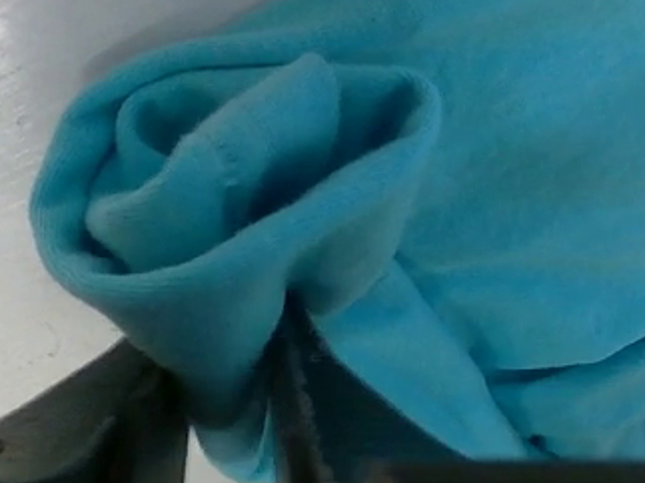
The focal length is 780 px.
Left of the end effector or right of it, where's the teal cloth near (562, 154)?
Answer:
Looks like right.
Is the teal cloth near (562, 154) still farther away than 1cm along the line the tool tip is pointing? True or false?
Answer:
true
